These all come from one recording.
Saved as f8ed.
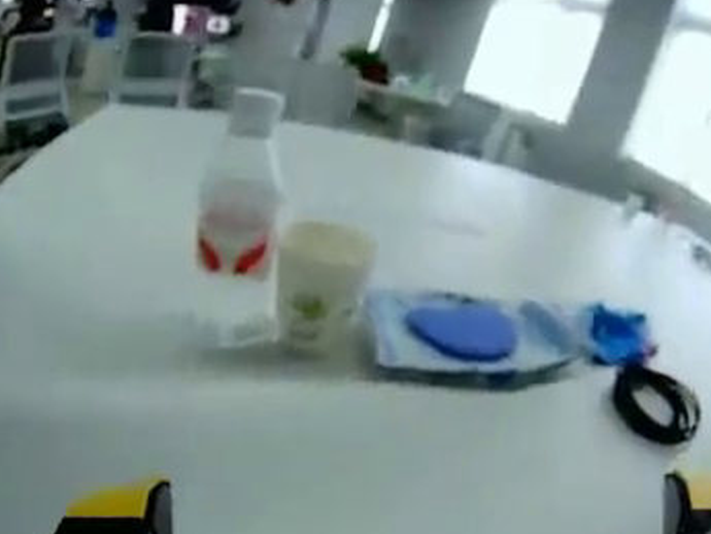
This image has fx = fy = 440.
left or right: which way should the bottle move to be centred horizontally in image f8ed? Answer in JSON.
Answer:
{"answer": "right"}
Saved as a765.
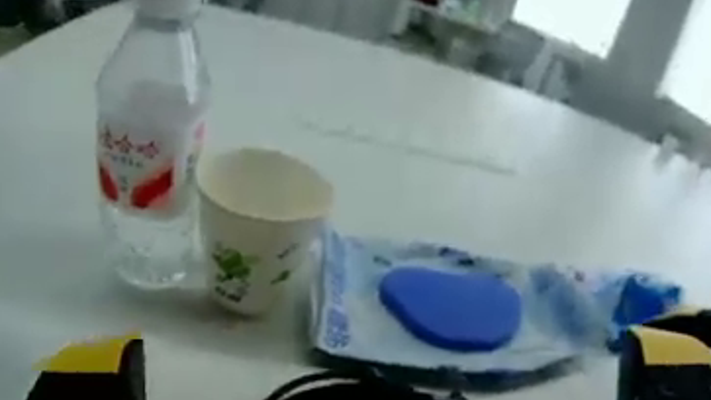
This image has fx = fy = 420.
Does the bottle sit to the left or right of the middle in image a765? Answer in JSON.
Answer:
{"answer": "left"}
